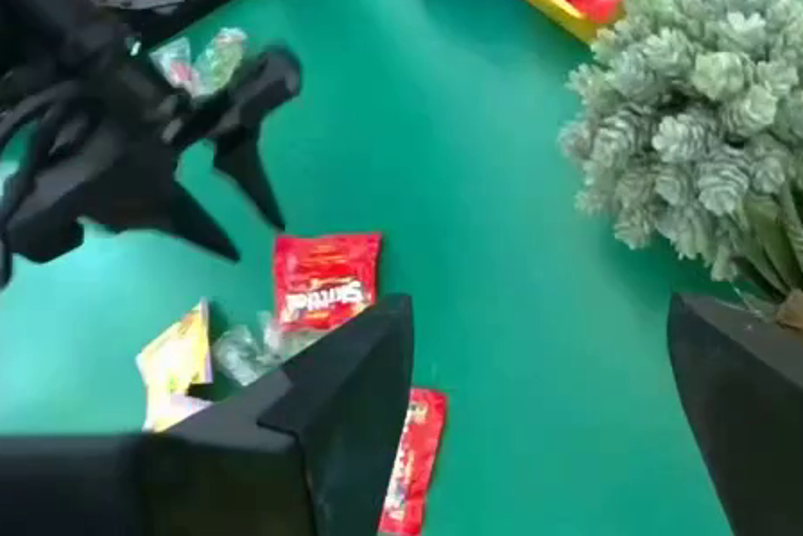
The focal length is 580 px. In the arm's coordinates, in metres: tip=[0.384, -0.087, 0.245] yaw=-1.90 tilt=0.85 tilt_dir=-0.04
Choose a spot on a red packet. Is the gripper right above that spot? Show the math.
Red packet: at (325, 266)
Where the gripper would land: (642, 447)
Error right in the image ≈ -0.205 m
Error up in the image ≈ 0.126 m
Image right, in the arm's axes = (cos(yaw), sin(yaw)) = (cos(-1.90), sin(-1.90)) = (-0.323, -0.946)
Image up, in the arm's axes = (-sin(yaw), cos(yaw)) = (0.946, -0.323)
Move = error right × image right + error up × image up = -0.205 × (-0.323, -0.946) + 0.126 × (0.946, -0.323) = (0.185, 0.153) m
Goal = tip + move = (0.384, -0.087) + (0.185, 0.153) = (0.569, 0.066) m
Length of the move = √(0.185² + 0.153²) = 0.240 m
Lined up (within 0.02 m)? 0.240 ≥ 0.02, so no
